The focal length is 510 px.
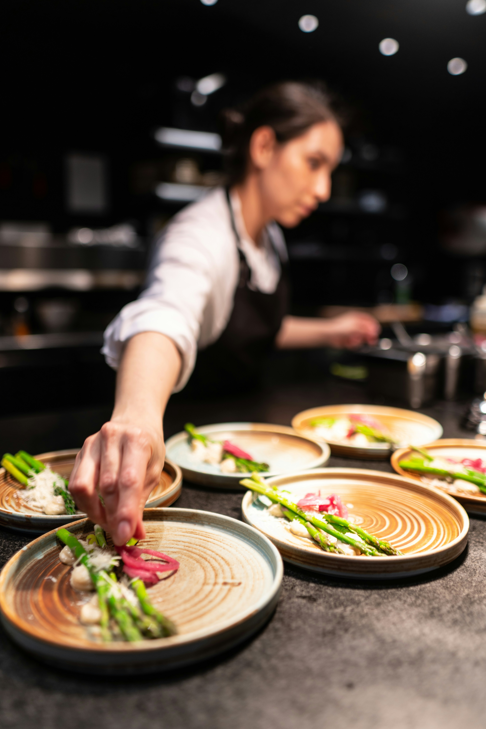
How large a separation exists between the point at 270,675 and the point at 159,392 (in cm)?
50

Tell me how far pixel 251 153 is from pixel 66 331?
2316 mm

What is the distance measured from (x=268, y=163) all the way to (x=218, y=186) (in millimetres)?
287

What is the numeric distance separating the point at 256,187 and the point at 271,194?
0.27 ft

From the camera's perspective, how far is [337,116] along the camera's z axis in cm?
195

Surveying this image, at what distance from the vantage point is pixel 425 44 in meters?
2.40

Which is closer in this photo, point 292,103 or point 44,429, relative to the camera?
point 44,429

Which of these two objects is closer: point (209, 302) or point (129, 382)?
point (129, 382)

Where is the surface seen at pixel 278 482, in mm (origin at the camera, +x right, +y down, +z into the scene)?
(64, 214, 932)

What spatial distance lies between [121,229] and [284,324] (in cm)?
218

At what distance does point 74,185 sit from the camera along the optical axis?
4172 millimetres

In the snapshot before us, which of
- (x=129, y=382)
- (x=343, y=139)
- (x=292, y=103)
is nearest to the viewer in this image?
(x=129, y=382)

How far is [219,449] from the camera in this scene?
112cm

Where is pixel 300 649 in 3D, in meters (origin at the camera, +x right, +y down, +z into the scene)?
(0.06, 0.31, 0.57)

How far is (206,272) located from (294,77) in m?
2.65

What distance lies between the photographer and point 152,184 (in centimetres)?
397

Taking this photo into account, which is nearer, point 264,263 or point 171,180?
point 264,263

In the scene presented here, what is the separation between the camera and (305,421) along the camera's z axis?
1.38 meters

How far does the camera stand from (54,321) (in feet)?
12.0

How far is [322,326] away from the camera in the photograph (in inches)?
86.1

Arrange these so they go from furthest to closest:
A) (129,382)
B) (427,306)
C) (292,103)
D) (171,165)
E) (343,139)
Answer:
(427,306), (171,165), (343,139), (292,103), (129,382)

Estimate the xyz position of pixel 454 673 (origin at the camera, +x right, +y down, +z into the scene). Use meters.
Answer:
(0.22, 0.32, 0.54)

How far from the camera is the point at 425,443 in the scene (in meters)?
1.20
